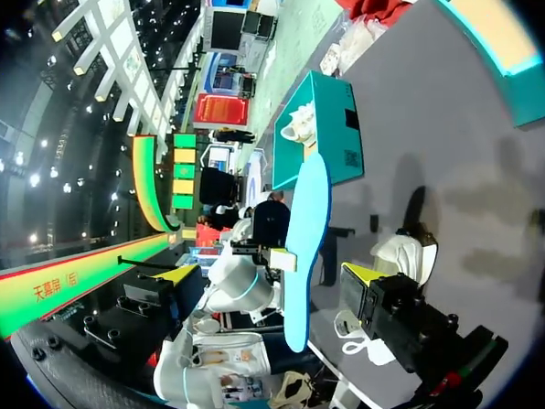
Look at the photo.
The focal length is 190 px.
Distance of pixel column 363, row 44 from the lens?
I'd estimate 1018 mm.
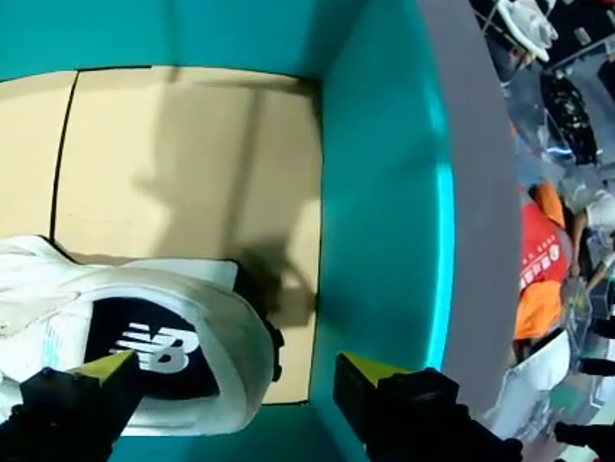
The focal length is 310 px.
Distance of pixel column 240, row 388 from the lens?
I'd estimate 104 mm.
